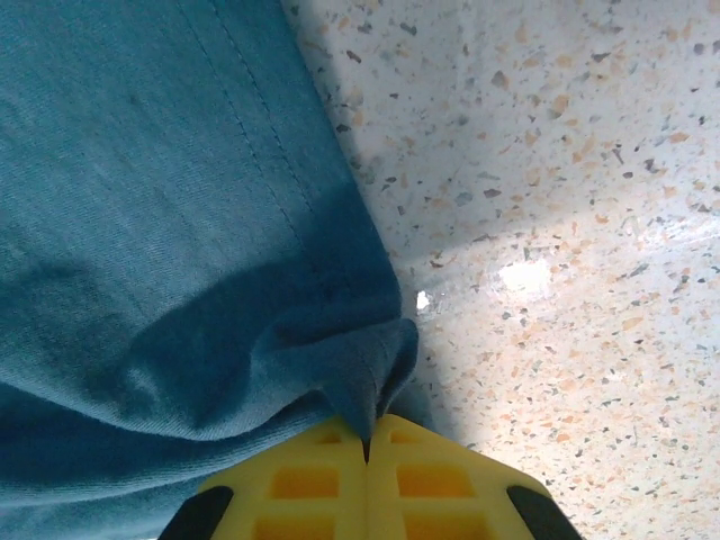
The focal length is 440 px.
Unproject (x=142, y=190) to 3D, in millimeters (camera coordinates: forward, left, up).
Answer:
(98, 49, 19)

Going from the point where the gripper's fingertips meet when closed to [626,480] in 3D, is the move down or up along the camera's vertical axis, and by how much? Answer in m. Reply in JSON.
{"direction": "down", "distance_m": 0.037}

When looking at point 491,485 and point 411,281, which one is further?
point 411,281

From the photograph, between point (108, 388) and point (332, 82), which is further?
point (108, 388)

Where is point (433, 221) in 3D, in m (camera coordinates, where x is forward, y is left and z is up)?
(0.107, -0.017, 0.013)

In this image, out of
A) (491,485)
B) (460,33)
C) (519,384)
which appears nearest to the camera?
(491,485)

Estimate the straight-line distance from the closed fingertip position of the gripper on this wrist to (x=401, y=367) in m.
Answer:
0.02

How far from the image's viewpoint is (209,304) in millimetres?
109

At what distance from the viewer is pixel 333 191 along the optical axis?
0.10 meters

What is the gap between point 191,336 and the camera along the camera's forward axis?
112 millimetres

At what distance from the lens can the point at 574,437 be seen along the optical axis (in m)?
0.14

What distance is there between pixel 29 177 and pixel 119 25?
41 mm

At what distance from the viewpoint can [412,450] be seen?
0.07 m

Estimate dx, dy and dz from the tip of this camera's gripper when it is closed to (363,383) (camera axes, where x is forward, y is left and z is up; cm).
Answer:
(-0.4, 0.1, 1.3)

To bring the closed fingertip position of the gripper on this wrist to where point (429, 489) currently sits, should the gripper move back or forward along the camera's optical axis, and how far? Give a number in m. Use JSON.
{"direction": "back", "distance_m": 0.021}

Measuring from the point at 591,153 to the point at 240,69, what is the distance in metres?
0.08

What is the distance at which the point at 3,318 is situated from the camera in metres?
0.10

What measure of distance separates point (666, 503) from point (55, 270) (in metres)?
0.21

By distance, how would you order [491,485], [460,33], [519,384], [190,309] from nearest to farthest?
[491,485]
[460,33]
[190,309]
[519,384]

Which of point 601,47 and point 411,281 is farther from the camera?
point 411,281

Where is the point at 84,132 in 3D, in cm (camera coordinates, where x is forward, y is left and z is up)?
(9.3, 5.9, 3.0)

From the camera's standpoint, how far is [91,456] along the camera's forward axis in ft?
0.41

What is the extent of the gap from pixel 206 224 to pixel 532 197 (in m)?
0.08

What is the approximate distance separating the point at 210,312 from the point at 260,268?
0.02m

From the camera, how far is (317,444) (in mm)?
76

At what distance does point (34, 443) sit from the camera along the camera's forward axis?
127 millimetres
